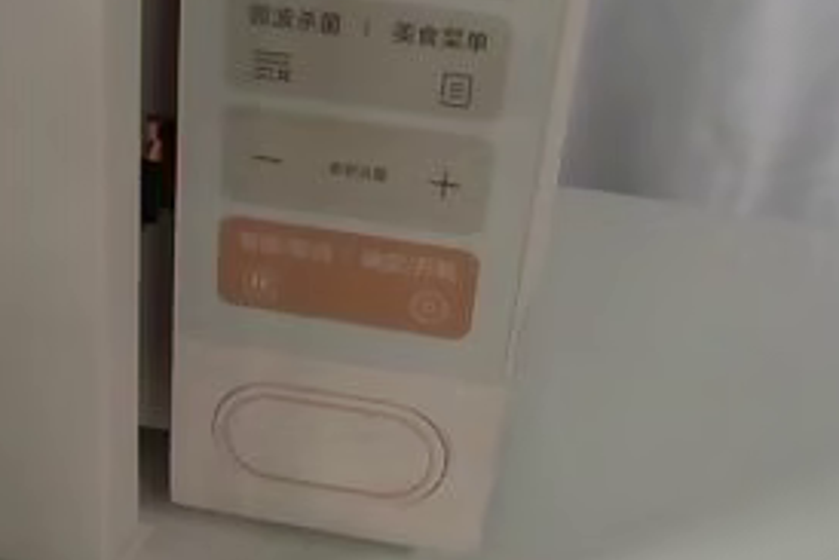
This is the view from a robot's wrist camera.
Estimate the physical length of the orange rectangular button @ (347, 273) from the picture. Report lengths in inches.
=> Somewhere around 2.3 in.
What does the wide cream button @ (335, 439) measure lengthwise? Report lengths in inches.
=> About 2.2 in, I think.
